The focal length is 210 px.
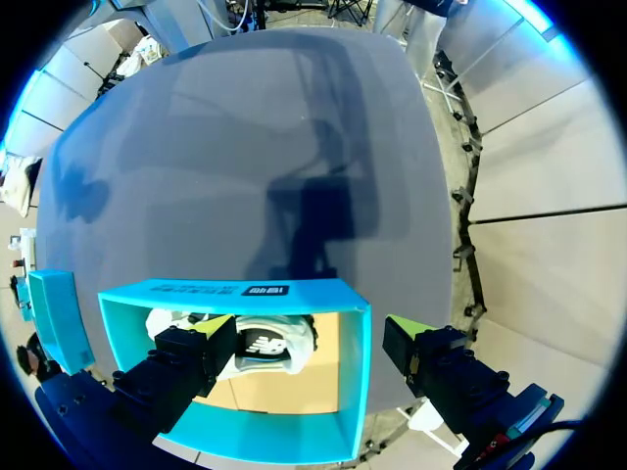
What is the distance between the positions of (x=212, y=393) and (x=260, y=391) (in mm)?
112

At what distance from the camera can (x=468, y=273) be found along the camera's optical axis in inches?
45.70

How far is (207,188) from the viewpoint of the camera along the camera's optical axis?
320mm

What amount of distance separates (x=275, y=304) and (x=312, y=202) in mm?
185

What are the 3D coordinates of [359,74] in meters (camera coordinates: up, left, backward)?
(0.362, -0.103, -0.339)

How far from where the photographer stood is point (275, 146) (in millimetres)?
328

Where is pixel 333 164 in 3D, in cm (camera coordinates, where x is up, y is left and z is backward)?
(12.6, -3.7, -33.3)

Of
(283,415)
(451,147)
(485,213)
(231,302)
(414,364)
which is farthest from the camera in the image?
(451,147)

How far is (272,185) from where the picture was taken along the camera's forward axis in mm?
327

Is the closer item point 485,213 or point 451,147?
point 485,213

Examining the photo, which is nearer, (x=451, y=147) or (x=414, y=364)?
(x=414, y=364)

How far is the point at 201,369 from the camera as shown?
61mm

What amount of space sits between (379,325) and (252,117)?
446 millimetres

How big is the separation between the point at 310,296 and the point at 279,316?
0.052 meters

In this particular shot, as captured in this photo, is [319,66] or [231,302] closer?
[231,302]

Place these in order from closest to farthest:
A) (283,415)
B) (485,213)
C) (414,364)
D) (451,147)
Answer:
(414,364)
(283,415)
(485,213)
(451,147)

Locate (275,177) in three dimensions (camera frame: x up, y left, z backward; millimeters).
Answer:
(102, 59, -327)

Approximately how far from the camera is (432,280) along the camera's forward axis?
0.340m

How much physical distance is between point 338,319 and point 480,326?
5.093 feet

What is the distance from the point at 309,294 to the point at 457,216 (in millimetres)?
1367

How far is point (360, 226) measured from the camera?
0.333 m

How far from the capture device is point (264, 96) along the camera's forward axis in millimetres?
328

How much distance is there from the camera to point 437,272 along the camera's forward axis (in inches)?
13.43
